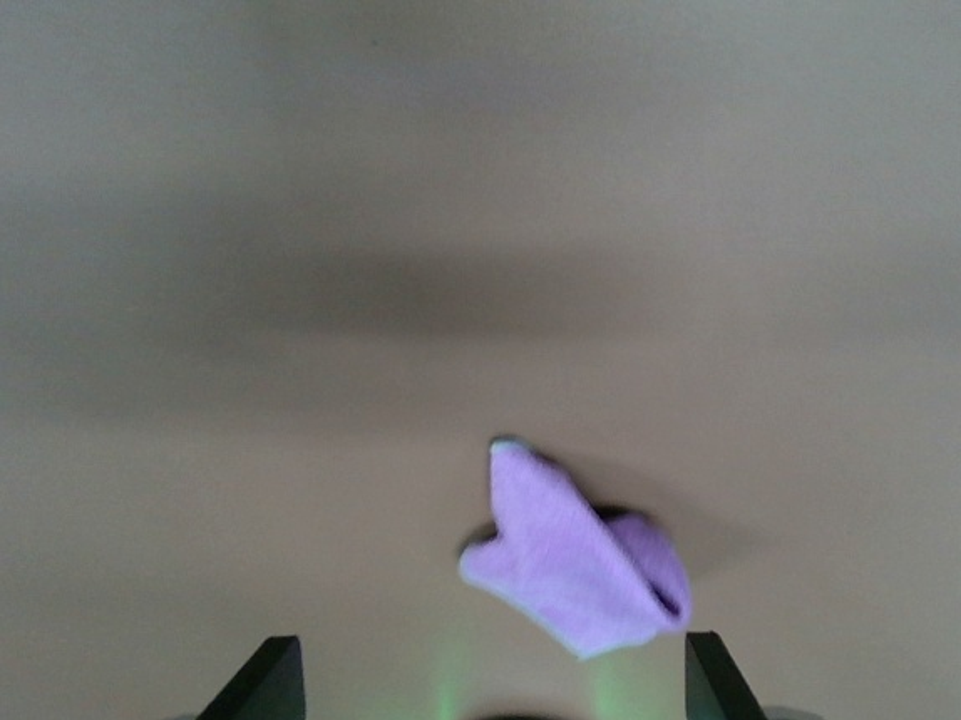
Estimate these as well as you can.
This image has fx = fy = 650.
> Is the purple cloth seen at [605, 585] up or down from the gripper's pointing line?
Down
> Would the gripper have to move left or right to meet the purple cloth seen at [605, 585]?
Right
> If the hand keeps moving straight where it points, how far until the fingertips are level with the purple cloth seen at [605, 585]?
20.7 centimeters
